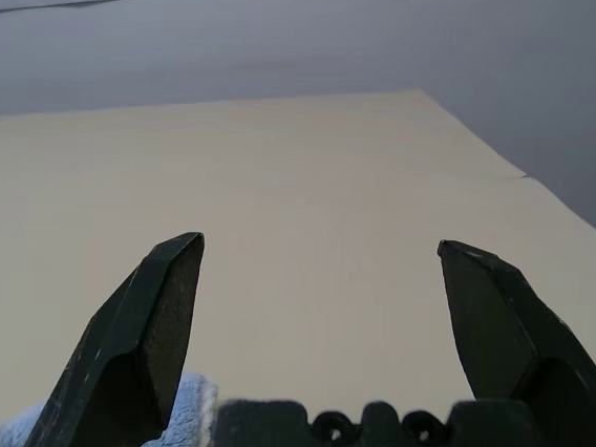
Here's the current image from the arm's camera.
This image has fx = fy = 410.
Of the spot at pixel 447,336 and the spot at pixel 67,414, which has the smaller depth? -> the spot at pixel 67,414
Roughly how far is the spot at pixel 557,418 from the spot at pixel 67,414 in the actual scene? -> ~3.2 inches
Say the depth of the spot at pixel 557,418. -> ~2.9 inches
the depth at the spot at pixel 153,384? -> ~3.1 inches
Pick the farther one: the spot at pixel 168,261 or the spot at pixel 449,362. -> the spot at pixel 449,362
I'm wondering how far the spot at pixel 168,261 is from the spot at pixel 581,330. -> ~9.7 inches
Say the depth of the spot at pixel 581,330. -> ~9.4 inches
